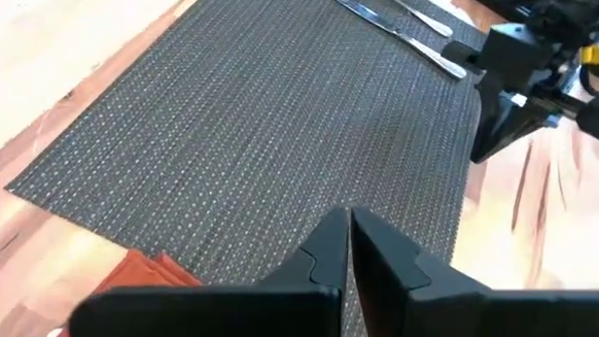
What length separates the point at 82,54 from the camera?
307 millimetres

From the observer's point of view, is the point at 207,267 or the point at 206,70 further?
the point at 206,70

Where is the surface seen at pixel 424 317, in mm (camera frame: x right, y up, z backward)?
(17, -20, -45)

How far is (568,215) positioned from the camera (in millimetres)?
389

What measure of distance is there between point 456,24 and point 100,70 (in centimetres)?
47.3

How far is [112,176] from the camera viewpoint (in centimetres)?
26.8

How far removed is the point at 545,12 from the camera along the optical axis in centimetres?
28.4

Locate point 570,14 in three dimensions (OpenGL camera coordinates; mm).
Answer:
(229, 129, -270)

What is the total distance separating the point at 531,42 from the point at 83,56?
1.267ft

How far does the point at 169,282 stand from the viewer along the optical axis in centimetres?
23.8

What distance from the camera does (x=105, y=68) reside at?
0.307 m

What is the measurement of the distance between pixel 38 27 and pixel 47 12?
19 millimetres

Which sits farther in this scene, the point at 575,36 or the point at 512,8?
the point at 512,8

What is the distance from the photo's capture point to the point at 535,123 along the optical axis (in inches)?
11.95

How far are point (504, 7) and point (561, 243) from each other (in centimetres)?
38.4

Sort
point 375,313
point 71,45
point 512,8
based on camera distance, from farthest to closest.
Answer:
point 512,8 > point 71,45 > point 375,313

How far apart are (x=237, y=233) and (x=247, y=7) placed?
10.39 inches

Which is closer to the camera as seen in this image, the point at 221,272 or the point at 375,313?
the point at 375,313

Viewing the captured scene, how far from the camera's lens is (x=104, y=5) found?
335 millimetres

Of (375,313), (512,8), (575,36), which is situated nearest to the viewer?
(375,313)

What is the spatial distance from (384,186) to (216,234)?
167mm

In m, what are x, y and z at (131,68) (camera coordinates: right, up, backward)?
(-0.156, 0.093, -0.313)

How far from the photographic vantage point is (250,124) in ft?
1.054
